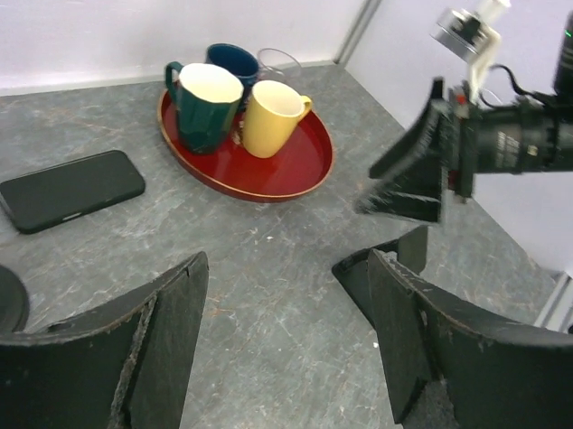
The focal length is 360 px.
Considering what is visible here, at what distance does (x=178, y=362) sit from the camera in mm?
110

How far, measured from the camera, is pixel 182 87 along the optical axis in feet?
1.49

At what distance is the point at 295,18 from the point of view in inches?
29.42

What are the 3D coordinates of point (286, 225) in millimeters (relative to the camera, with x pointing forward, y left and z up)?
(532, -1, -16)

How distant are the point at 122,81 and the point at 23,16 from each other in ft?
0.49

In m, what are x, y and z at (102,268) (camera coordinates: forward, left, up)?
(0.398, 0.206, -0.061)

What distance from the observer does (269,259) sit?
48.6 centimetres

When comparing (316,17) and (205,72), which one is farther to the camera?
(316,17)

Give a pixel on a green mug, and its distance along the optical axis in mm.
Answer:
(206, 106), 457 mm

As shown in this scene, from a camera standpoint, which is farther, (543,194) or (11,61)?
(543,194)

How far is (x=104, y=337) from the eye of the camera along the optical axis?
68 mm

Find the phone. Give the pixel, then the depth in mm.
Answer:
(73,191), 427 mm

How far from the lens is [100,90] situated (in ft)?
1.81

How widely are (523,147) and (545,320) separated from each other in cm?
50.7

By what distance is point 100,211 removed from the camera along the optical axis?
1.432 ft

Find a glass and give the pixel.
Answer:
[279,60]

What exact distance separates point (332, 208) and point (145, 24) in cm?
41.9

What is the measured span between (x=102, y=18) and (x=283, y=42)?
0.38 m

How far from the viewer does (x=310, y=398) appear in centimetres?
39.7

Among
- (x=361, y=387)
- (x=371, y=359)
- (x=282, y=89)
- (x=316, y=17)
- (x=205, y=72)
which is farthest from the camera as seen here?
(x=316, y=17)

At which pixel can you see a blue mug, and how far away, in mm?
(234, 60), 612 mm

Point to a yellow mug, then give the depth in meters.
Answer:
[267, 114], 0.508 meters
